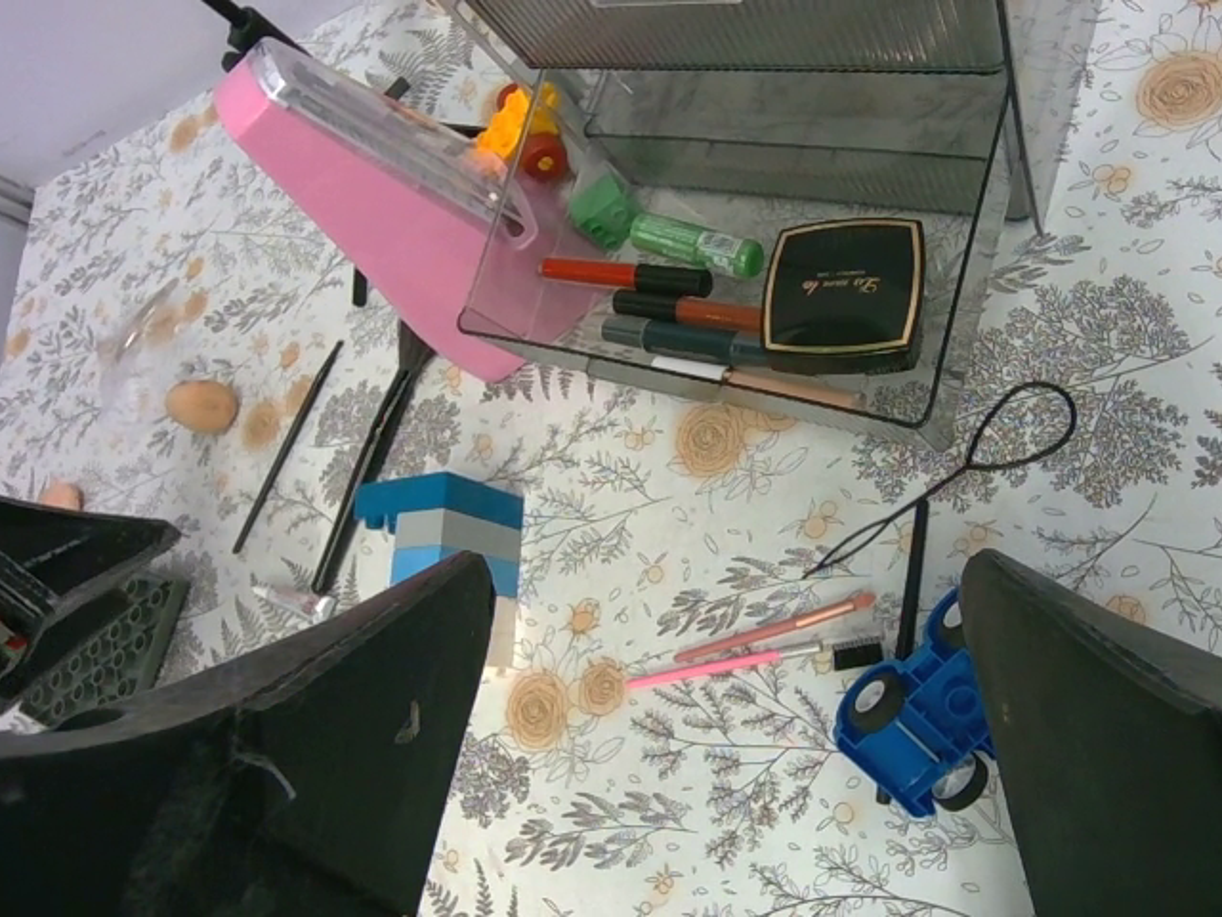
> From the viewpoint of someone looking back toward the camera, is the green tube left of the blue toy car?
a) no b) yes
a
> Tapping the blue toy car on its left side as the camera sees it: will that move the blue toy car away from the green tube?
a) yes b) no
a
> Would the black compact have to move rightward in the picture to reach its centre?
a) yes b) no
b
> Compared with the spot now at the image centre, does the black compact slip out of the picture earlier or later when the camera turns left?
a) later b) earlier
b
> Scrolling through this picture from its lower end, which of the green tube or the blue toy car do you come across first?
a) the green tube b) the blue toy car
b
